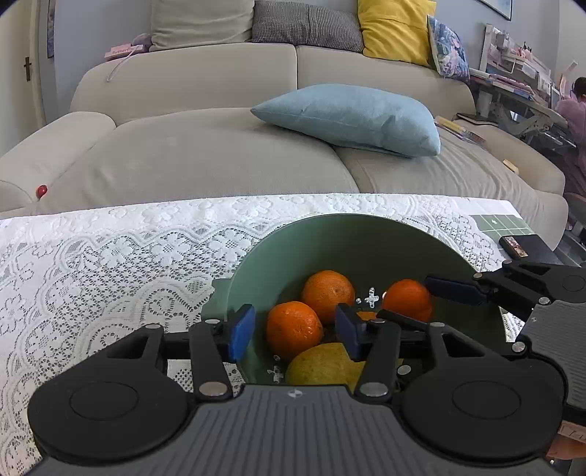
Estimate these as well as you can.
the blue pillow near (351, 117) camera distance (mm) ... 552
the green bowl near (329, 234) observed depth (mm) ... 237
estimated 3D distance, the green bowl near (329, 234) to the spot at (277, 210) (mm) ... 160
the beige sofa near (205, 161) depth (mm) ... 494
the orange near (290, 325) vs the spot at (293, 227) closest ... orange near (290, 325)
the spot at (162, 122)-the spot at (277, 210) closer to camera ... spot at (277, 210)
